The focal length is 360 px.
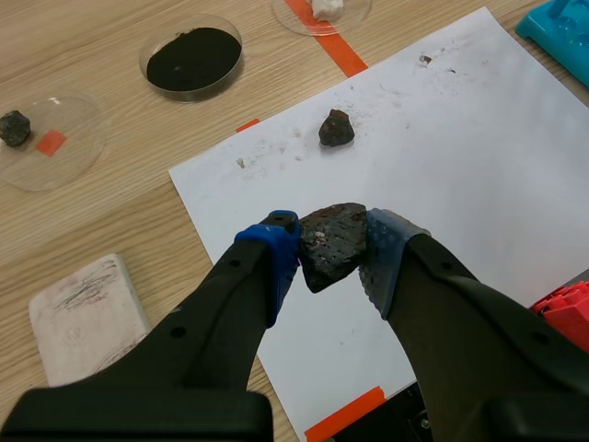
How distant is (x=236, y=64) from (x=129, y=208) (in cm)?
14.5

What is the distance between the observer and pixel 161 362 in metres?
0.069

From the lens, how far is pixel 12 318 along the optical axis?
0.769 feet

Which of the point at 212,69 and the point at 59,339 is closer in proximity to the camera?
the point at 59,339

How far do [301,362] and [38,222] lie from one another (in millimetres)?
213

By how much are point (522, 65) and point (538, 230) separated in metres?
0.142

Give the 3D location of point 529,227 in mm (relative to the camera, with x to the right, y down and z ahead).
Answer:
(152, 0, 236)

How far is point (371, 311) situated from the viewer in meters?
0.222

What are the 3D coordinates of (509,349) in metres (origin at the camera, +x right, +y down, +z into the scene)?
(0.042, 0.024, 0.071)

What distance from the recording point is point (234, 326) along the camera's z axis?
9.2cm

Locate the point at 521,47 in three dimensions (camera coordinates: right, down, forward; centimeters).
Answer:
(18.2, -14.7, 29.2)

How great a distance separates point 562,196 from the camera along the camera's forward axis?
0.242m

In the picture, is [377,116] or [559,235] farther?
[377,116]

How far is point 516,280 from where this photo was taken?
0.224 metres

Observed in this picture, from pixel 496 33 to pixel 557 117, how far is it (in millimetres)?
91

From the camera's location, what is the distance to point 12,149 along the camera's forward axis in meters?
0.286

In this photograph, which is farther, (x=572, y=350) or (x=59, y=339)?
(x=59, y=339)

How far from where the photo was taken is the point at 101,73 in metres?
0.311

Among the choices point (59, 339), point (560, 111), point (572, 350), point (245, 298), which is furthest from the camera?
point (560, 111)

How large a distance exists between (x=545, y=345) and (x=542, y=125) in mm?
255

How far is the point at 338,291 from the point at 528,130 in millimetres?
186

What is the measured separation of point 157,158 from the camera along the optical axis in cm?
27.4

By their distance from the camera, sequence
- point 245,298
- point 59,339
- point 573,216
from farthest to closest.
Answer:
point 573,216 > point 59,339 > point 245,298
